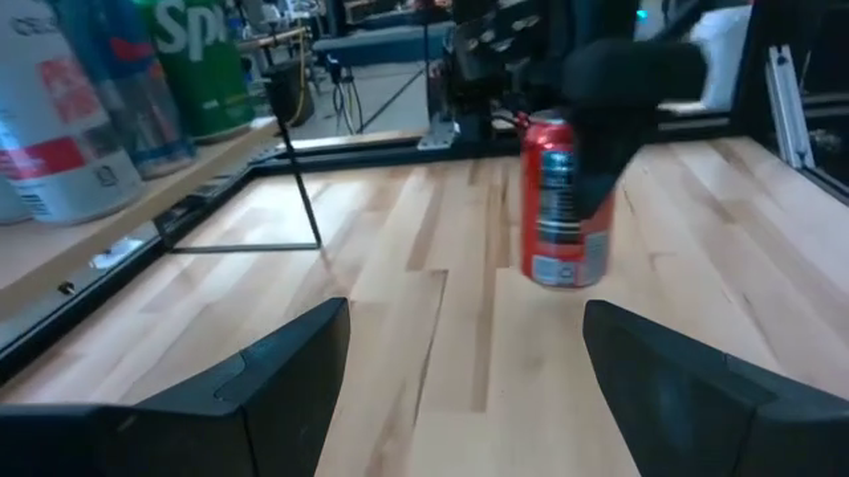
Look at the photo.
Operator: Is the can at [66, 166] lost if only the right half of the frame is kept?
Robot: Yes.
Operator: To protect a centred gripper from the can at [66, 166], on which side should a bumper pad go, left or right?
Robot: Left.
